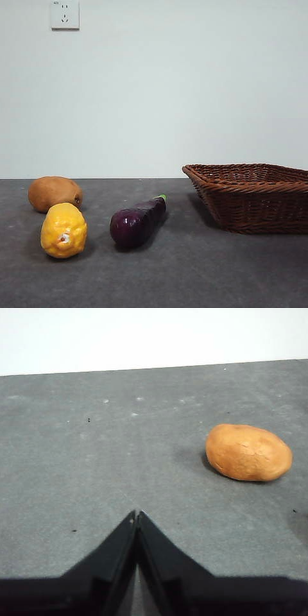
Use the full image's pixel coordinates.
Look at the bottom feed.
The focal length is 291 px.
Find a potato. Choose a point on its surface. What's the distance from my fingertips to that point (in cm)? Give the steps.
Where the fingertips would meet: pixel (136, 521), depth ≈ 13.3 cm
Potato: pixel (248, 452), depth ≈ 30.5 cm
Ahead = object depth - fingertip depth = 30.5 - 13.3 = 17.2 cm
Right of the fingertips ≈ 11.7 cm
Down from the fingertips ≈ -3.7 cm
Total distance = √(ahead² + right² + down²) = √(17.2² + 11.7² + (-3.7)²) = 21.1 cm
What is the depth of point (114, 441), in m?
0.416
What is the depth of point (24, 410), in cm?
51.4
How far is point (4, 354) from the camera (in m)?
0.655
